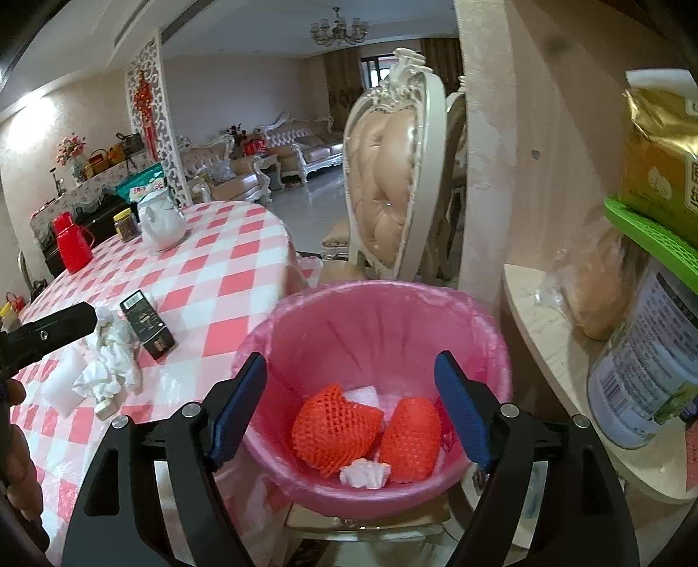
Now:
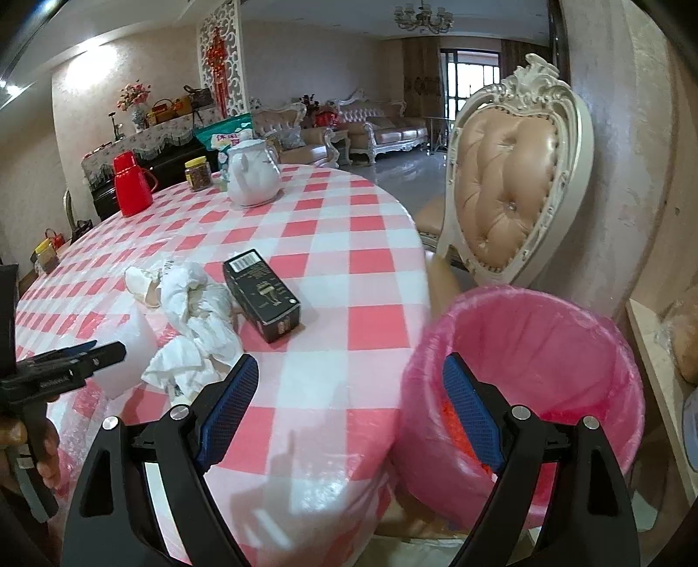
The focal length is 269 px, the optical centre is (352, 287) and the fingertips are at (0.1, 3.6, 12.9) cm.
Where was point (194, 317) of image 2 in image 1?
[104, 346]
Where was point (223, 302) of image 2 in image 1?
[123, 333]
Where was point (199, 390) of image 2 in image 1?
[108, 396]
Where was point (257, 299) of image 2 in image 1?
[139, 327]
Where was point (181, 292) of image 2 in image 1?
[96, 329]
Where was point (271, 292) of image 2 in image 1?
[147, 320]
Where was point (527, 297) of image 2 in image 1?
[366, 288]
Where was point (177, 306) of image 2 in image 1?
[93, 339]
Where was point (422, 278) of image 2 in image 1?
[273, 289]
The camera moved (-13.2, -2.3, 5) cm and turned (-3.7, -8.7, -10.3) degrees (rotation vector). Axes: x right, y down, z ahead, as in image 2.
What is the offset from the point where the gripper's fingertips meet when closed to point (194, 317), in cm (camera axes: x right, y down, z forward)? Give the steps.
Match in image 1: (104, 346)
Lens distortion: too large to triangulate
Estimated depth ~ 21.6 cm
Right of the camera ~ -14.5 cm
Down from the camera ~ 2.8 cm
Offset = (right, down, depth) - fingertips = (-14.5, 2.8, 21.6) - (0.1, 3.6, 12.9) = (-14.6, -0.8, 8.7) cm
Between the fingers? no
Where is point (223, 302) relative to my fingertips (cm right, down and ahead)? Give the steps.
Match in image 1: (123, 333)
Lens distortion: too large to triangulate
Estimated depth ~ 24.3 cm
Right of the camera ~ -12.6 cm
Down from the camera ~ 1.5 cm
Offset = (right, down, depth) - fingertips = (-12.6, 1.5, 24.3) - (0.1, 3.6, 12.9) = (-12.7, -2.1, 11.4) cm
Between the fingers? no
